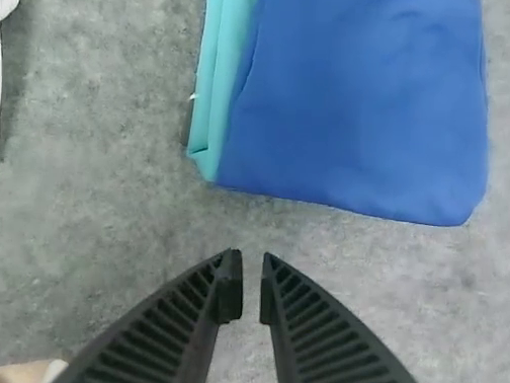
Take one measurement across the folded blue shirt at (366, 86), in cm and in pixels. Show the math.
Actual span: about 16.6 cm
Opposite edges: (195, 86), (486, 86)
Span in pixels = 486 - 195 = 291 px
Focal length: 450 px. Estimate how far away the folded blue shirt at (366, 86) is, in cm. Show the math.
Depth = focal length * actual span / span in pixels = 450 * 16.6 / 291 = 25.7 cm
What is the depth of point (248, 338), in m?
0.28
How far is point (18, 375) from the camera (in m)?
0.24
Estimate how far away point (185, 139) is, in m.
0.27
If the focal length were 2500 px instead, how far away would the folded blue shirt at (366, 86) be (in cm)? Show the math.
Depth = focal length * actual span / span in pixels = 2500 * 16.6 / 291 = 142.6 cm
